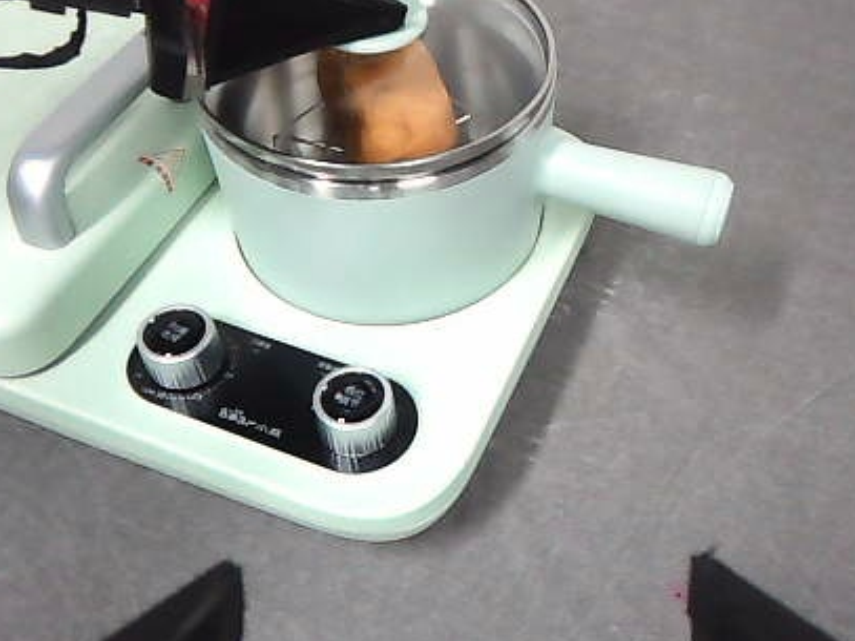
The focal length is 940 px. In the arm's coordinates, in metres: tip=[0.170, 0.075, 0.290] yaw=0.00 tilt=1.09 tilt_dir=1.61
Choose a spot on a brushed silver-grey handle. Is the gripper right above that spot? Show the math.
Brushed silver-grey handle: at (36, 181)
Where the gripper would land: below the image
Gap right in the image ≈ -0.188 m
Gap up in the image ≈ 0.258 m
Image right, in the arm's axes = (cos(yaw), sin(yaw)) = (cos(0.00), sin(0.00)) = (1.000, 0.000)
Image up, in the arm's axes = (-sin(yaw), cos(yaw)) = (0.000, 1.000)
Move = gap right · image right + gap up · image up = -0.188 · (1.000, 0.000) + 0.258 · (0.000, 1.000) = (-0.188, 0.258) m
Goal = tip + move = (0.170, 0.075) + (-0.188, 0.258) = (-0.018, 0.333) m
Distance to move = √((-0.188)² + 0.258²) = 0.319 m
Lined up (within 0.02 m)? 0.319 ≥ 0.02, so no
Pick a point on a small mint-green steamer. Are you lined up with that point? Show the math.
Small mint-green steamer: at (387, 240)
Where the gripper would land: below the image
Gap right in the image ≈ -0.042 m
Gap up in the image ≈ 0.233 m
Image right, in the arm's axes = (cos(yaw), sin(yaw)) = (cos(0.00), sin(0.00)) = (1.000, 0.000)
Image up, in the arm's axes = (-sin(yaw), cos(yaw)) = (0.000, 1.000)
Move = gap right · image right + gap up · image up = -0.042 · (1.000, 0.000) + 0.233 · (0.000, 1.000) = (-0.042, 0.233) m
Goal = tip + move = (0.170, 0.075) + (-0.042, 0.233) = (0.128, 0.308) m
Distance to move = √((-0.042)² + 0.233²) = 0.237 m
Lined up (within 0.02 m)? 0.237 ≥ 0.02, so no
